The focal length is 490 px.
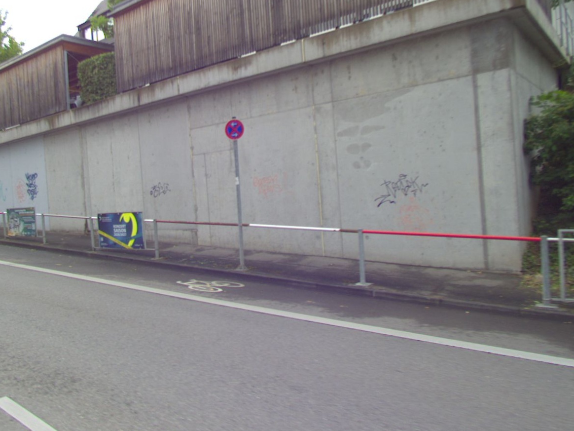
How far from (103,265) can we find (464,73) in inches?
331

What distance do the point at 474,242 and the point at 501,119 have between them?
231 cm

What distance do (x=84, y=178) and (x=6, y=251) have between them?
10.9ft

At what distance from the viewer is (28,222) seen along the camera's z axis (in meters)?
14.5

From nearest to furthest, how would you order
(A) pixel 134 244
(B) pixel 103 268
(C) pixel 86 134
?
1. (B) pixel 103 268
2. (A) pixel 134 244
3. (C) pixel 86 134

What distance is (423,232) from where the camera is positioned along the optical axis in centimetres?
965

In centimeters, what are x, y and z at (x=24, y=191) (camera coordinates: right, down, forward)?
(-1000, -87, 1755)

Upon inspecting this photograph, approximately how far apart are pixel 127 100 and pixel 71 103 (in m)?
3.60

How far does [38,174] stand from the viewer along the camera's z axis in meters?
16.9

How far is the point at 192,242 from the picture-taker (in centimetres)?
1286

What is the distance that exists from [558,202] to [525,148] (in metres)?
1.10

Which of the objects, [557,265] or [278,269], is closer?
[557,265]

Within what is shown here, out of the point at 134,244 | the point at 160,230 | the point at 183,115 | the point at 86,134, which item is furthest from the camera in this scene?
the point at 86,134

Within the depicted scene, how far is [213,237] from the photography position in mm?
12426

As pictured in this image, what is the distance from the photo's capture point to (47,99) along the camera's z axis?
1610 centimetres

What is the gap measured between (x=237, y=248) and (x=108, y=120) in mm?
6095

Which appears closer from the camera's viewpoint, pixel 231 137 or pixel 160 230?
pixel 231 137

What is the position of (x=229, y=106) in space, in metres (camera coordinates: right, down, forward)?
(-1.42, -2.57, 11.81)

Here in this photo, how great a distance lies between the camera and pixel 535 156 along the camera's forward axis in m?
9.12

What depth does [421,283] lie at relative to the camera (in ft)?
28.4

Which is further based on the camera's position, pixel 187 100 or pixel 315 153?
pixel 187 100

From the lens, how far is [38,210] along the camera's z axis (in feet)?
56.2

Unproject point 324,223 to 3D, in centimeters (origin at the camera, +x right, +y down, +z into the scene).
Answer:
(75, 17, 1069)
